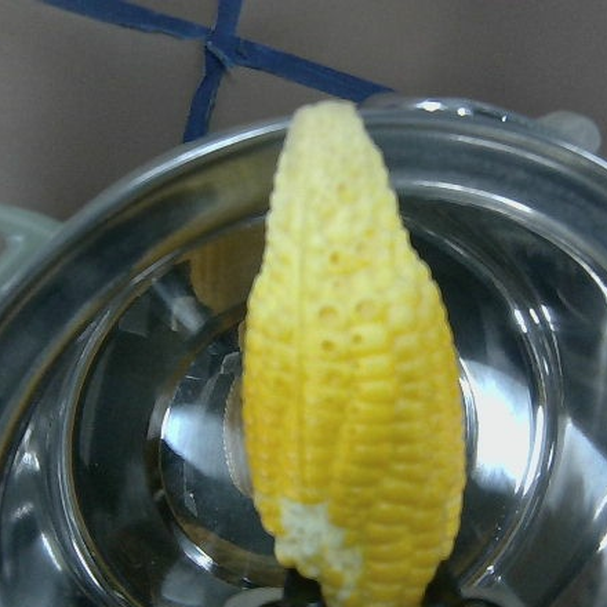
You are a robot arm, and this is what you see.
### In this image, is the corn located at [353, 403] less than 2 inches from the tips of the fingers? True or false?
false

